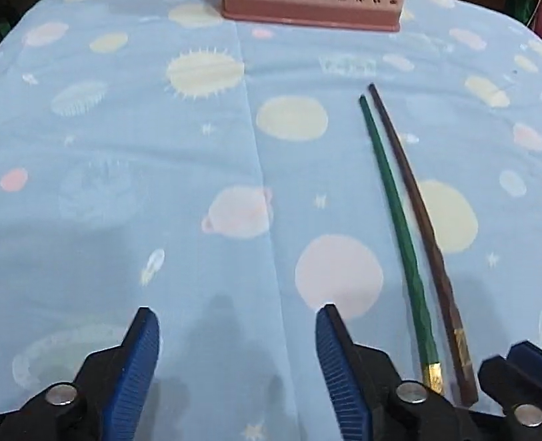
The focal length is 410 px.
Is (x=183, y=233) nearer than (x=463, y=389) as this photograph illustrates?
No

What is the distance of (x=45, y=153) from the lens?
0.778ft

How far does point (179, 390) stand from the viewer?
0.168 meters

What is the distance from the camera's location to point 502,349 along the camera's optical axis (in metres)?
0.192

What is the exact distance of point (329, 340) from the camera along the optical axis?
11.0 centimetres

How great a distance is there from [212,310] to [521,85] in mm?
384

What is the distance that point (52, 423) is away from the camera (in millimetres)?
63

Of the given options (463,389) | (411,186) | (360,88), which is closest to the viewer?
(463,389)

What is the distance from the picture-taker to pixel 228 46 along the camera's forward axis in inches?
12.89

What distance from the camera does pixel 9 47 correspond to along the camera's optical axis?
12.27 inches

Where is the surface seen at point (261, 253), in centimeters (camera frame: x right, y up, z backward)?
(-0.5, -1.7, -21.4)

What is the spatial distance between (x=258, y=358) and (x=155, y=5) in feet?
1.176

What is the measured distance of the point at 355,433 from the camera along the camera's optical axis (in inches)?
3.14

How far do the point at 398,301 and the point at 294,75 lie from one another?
0.193 m

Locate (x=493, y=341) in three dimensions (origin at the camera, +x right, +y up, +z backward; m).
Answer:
(0.123, -0.066, -0.195)

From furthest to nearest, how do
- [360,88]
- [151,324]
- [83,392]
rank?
[360,88]
[151,324]
[83,392]

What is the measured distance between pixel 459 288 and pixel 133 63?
28.8 centimetres

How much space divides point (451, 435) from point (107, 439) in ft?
0.215

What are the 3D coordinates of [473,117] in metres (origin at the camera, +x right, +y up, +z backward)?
(0.170, 0.083, -0.306)

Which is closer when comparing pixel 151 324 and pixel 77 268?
pixel 151 324

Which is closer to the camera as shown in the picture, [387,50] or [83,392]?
[83,392]

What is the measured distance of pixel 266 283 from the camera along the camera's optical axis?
0.669 feet

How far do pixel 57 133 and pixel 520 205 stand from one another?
12.90 inches
